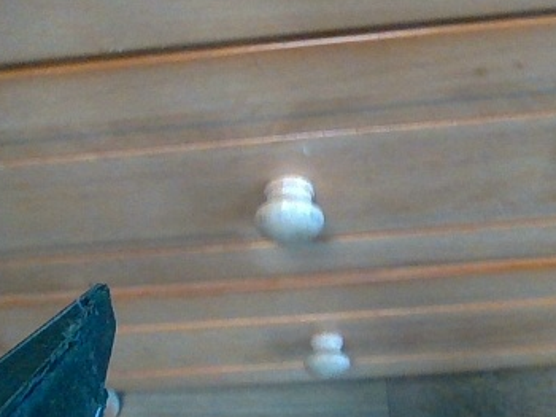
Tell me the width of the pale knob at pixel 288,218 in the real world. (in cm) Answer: 2.2 cm
